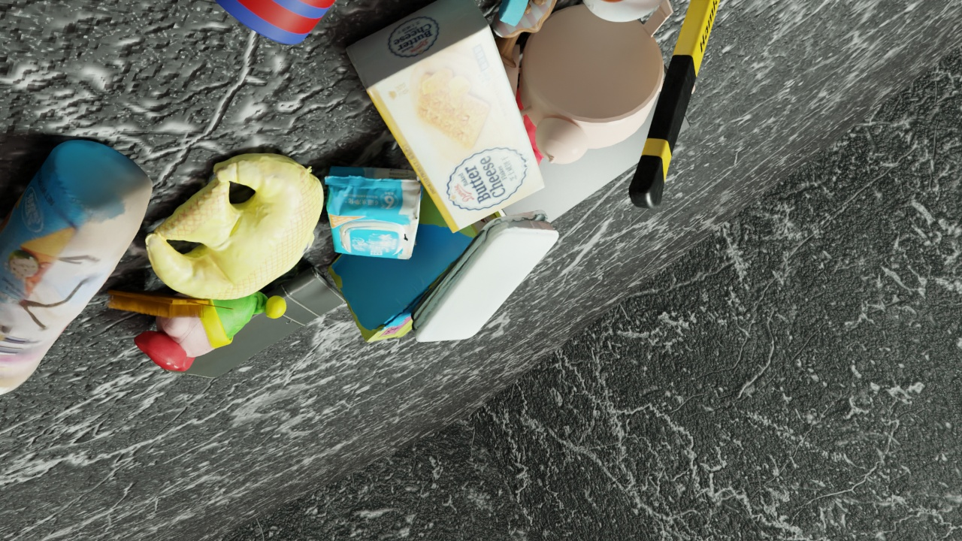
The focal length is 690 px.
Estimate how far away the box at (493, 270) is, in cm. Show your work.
Opposite edges: (536, 212), (422, 342)
Real size ≈ 19.4 cm
Apparent size = √((536 - 422)² + (342 - 212)²) = 173 px
Depth = focal length · real size / apparent size = 690 · 19.4 / 173 = 77.4 cm
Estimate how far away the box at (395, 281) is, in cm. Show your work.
Opposite edges: (354, 320), (483, 223)
Real size ≈ 19.5 cm
Apparent size = √((483 - 354)² + (320 - 223)²) = 161 px
Depth = focal length · real size / apparent size = 690 · 19.5 / 161 = 83.6 cm
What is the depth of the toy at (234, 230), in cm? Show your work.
Opposite edges: (301, 164), (178, 292)
Real size ≈ 16.3 cm
Apparent size = √((301 - 178)² + (292 - 164)²) = 178 px
Depth = focal length · real size / apparent size = 690 · 16.3 / 178 = 63.2 cm
